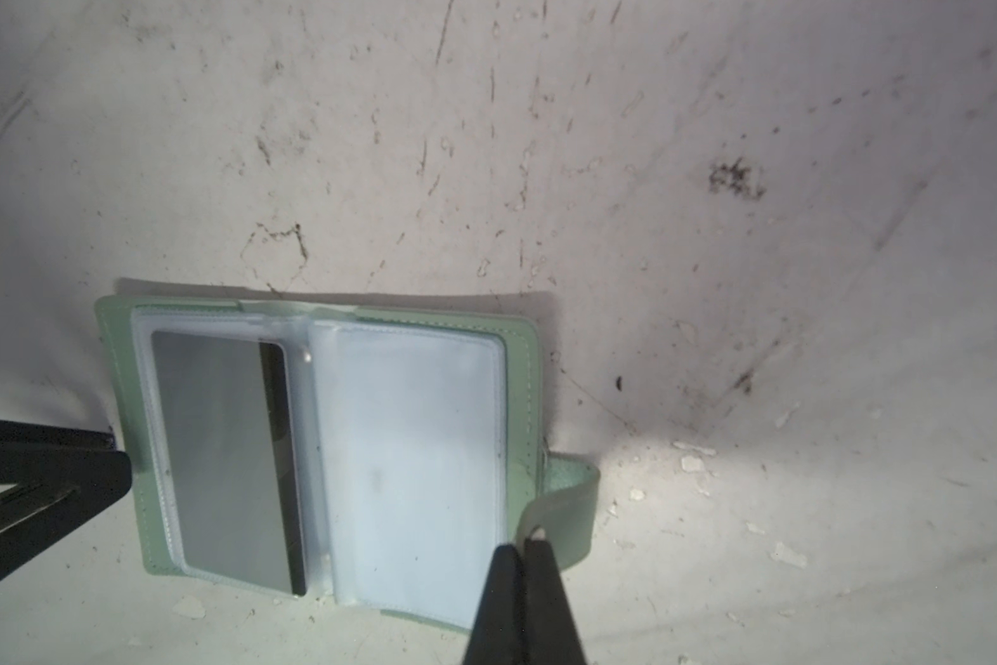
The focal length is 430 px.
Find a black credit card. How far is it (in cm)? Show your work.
Location: (214, 454)
Edge pixels: (216, 337), (240, 581)
Size in the image = √((240 − 216)² + (581 − 337)²) = 245 px
Real size ≈ 9.1 cm
Depth = focal length × real size ÷ size in the image = 430 × 9.1 ÷ 245 = 16.0 cm
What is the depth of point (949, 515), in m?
0.109
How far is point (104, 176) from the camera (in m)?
0.147
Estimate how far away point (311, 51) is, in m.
0.121
